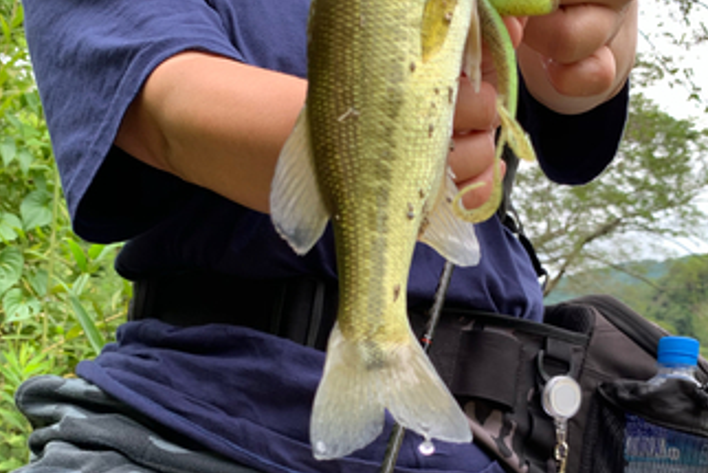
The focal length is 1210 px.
Input: Which is at a greater distance from the camera, the fishing waist bag or the point at (x=315, y=188)?
Output: The fishing waist bag is further.
Input: Which is at a greater distance from the camera, the point at (x=434, y=401) or the point at (x=238, y=394)?
Output: The point at (x=238, y=394) is further.
Input: Which is at a greater distance from the camera, the point at (x=139, y=29) or the navy blue t-shirt?
Output: The navy blue t-shirt is further.
Input: Report the depth value at the black waist belt at (x=319, y=315). No need to be exact.
Output: It's about 35 inches away.
Input: Work out how far the black waist belt at (x=319, y=315) is from the point at (x=434, y=401). No need to be exact.
Output: They're about 9 inches apart.
Input: Report the point-to-point distance between the fishing waist bag at (x=621, y=454) and the navy blue t-shirt at (x=247, y=12). No need to be exact.
Output: 18 inches
